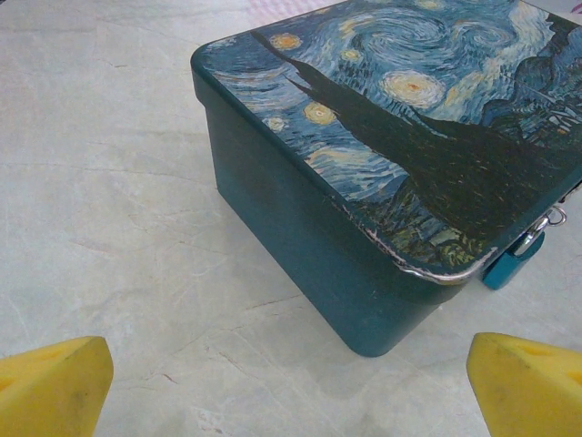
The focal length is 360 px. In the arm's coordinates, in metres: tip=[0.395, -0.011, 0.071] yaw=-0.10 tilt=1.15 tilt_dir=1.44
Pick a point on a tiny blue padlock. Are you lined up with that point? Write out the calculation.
Tiny blue padlock: pixel (512, 265)
Where the gripper would land if lowered vertically: (278, 403)
Offset right in the image ≈ 0.099 m
Offset up in the image ≈ 0.050 m
Image right, in the arm's axes = (cos(yaw), sin(yaw)) = (cos(-0.10), sin(-0.10)) = (0.995, -0.100)
Image up, in the arm's axes = (-sin(yaw), cos(yaw)) = (0.100, 0.995)
Move = offset right × image right + offset up × image up = 0.099 × (0.995, -0.100) + 0.050 × (0.100, 0.995) = (0.104, 0.040) m
Goal = tip + move = (0.395, -0.011) + (0.104, 0.040) = (0.499, 0.029) m
Distance to move = √(0.104² + 0.040²) = 0.111 m
Lined up (within 0.02 m)? 0.111 ≥ 0.02, so no
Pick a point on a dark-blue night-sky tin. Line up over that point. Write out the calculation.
Dark-blue night-sky tin: pixel (382, 155)
Where the gripper would land if lowered vertically: (278, 403)
Offset right in the image ≈ 0.027 m
Offset up in the image ≈ 0.053 m
Image right, in the arm's axes = (cos(yaw), sin(yaw)) = (cos(-0.10), sin(-0.10)) = (0.995, -0.100)
Image up, in the arm's axes = (-sin(yaw), cos(yaw)) = (0.100, 0.995)
Move = offset right × image right + offset up × image up = 0.027 × (0.995, -0.100) + 0.053 × (0.100, 0.995) = (0.032, 0.050) m
Goal = tip + move = (0.395, -0.011) + (0.032, 0.050) = (0.427, 0.039) m
Distance to move = √(0.032² + 0.050²) = 0.059 m
Lined up to begin with (within 0.02 m)? 0.059 ≥ 0.02, so no
